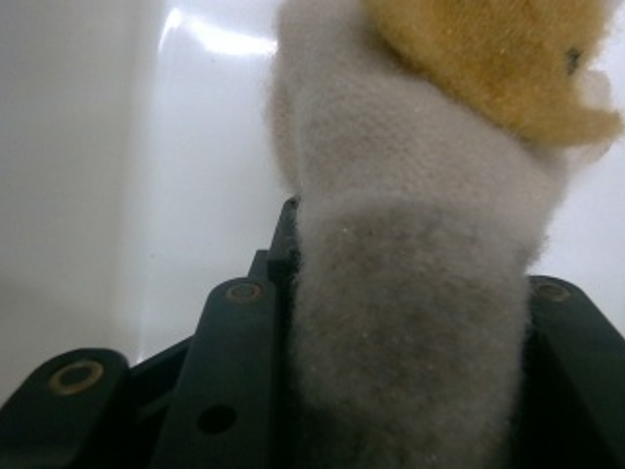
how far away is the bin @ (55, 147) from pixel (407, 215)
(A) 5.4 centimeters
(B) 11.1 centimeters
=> B
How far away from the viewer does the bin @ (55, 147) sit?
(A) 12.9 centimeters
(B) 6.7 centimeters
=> A
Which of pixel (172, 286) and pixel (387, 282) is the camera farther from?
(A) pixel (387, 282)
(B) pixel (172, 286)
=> B
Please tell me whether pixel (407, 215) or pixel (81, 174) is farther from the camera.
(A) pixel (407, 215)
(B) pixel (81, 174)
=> B
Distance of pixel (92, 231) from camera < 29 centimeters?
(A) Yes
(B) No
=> A
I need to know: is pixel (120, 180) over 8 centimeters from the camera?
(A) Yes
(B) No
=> A
